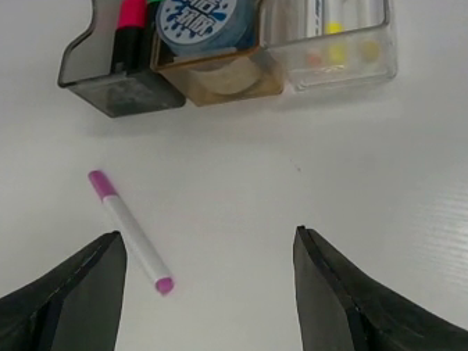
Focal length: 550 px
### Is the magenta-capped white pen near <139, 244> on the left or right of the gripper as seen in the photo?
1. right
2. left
2.

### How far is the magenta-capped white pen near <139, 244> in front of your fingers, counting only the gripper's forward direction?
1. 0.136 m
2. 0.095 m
1.

